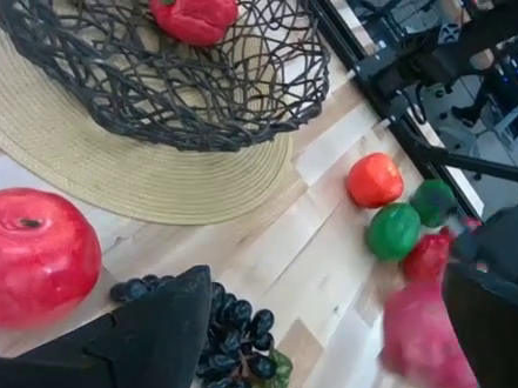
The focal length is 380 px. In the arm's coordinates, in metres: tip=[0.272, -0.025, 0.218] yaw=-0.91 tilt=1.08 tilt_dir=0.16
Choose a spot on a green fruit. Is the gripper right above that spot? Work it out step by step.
Green fruit: at (395, 225)
Spot straight below the gripper: (80, 373)
Gap right in the picture: about 0.311 m
Gap up in the picture: about 0.204 m
Picture right, in the arm's axes = (cos(yaw), sin(yaw)) = (cos(-0.91), sin(-0.91)) = (0.614, -0.790)
Picture up, in the arm's axes = (-sin(yaw), cos(yaw)) = (0.790, 0.614)
Move = gap right * picture right + gap up * picture up = 0.311 * (0.614, -0.790) + 0.204 * (0.790, 0.614) = (0.352, -0.120) m
New position = tip + move = (0.272, -0.025) + (0.352, -0.120) = (0.624, -0.145) m
Length of the move = sqrt(0.352^2 + (-0.120)^2) = 0.372 m
Lined up (within 0.02 m)? 0.372 >= 0.02, so no
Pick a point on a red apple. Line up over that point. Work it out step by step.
Red apple: at (15, 246)
Spot straight below the gripper: (80, 373)
Gap right in the picture: about -0.066 m
Gap up in the picture: about 0.047 m
Picture right, in the arm's axes = (cos(yaw), sin(yaw)) = (cos(-0.91), sin(-0.91)) = (0.614, -0.790)
Picture up, in the arm's axes = (-sin(yaw), cos(yaw)) = (0.790, 0.614)
Move = gap right * picture right + gap up * picture up = -0.066 * (0.614, -0.790) + 0.047 * (0.790, 0.614) = (-0.003, 0.081) m
New position = tip + move = (0.272, -0.025) + (-0.003, 0.081) = (0.269, 0.056) m
Length of the move = sqrt((-0.003)^2 + 0.081^2) = 0.081 m
Lined up already (within 0.02 m)? 0.081 >= 0.02, so no
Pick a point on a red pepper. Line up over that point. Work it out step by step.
Red pepper: at (196, 21)
Spot straight below the gripper: (80, 373)
Gap right in the picture: about 0.004 m
Gap up in the picture: about 0.328 m
Picture right, in the arm's axes = (cos(yaw), sin(yaw)) = (cos(-0.91), sin(-0.91)) = (0.614, -0.790)
Picture up, in the arm's axes = (-sin(yaw), cos(yaw)) = (0.790, 0.614)
Move = gap right * picture right + gap up * picture up = 0.004 * (0.614, -0.790) + 0.328 * (0.790, 0.614) = (0.262, 0.198) m
New position = tip + move = (0.272, -0.025) + (0.262, 0.198) = (0.534, 0.173) m
Length of the move = sqrt(0.262^2 + 0.198^2) = 0.328 m
Lined up already (within 0.02 m)? 0.328 >= 0.02, so no
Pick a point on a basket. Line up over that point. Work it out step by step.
Basket: at (224, 84)
Spot straight below the gripper: (80, 373)
Gap right in the picture: about 0.071 m
Gap up in the picture: about 0.332 m
Picture right, in the arm's axes = (cos(yaw), sin(yaw)) = (cos(-0.91), sin(-0.91)) = (0.614, -0.790)
Picture up, in the arm's axes = (-sin(yaw), cos(yaw)) = (0.790, 0.614)
Move = gap right * picture right + gap up * picture up = 0.071 * (0.614, -0.790) + 0.332 * (0.790, 0.614) = (0.306, 0.148) m
New position = tip + move = (0.272, -0.025) + (0.306, 0.148) = (0.578, 0.123) m
Length of the move = sqrt(0.306^2 + 0.148^2) = 0.340 m
Lined up already (within 0.02 m)? 0.340 >= 0.02, so no
